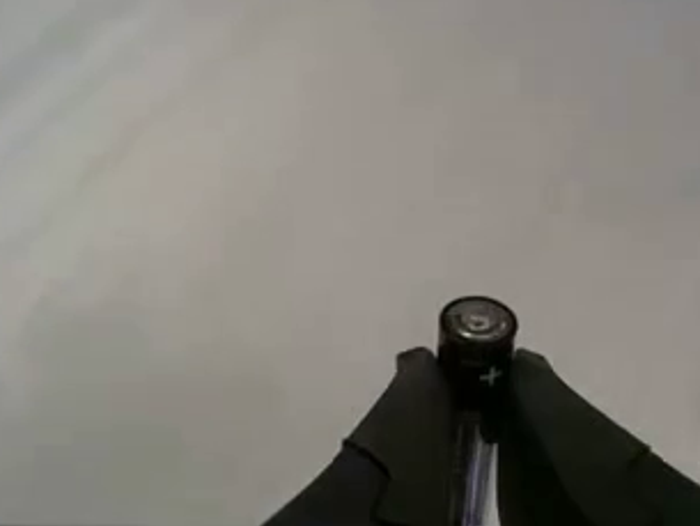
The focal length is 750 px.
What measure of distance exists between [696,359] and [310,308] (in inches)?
5.92

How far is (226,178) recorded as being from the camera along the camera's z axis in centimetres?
22.2

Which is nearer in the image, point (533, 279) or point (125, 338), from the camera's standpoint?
point (125, 338)

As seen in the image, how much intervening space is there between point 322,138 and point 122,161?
0.06m

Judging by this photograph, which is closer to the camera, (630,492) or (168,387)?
(630,492)

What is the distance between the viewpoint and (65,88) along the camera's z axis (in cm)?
21.0

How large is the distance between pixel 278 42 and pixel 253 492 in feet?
0.45

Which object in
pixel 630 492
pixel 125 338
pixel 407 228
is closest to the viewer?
pixel 630 492

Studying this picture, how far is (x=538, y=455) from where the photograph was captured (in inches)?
2.84

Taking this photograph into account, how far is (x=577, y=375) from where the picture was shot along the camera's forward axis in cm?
25.5

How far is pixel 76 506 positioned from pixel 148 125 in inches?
4.20

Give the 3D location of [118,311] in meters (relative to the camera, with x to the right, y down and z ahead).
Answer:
(-0.064, 0.013, 0.208)

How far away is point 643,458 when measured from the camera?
0.230 feet

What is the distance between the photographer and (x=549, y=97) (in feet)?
0.86

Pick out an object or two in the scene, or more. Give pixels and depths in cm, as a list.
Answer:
- single battery (473, 331): 9.7 cm

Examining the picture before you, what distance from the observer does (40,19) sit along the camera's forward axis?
210 mm

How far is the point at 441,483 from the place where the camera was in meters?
0.07

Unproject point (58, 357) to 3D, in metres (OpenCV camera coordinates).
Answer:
(-0.078, 0.025, 0.202)
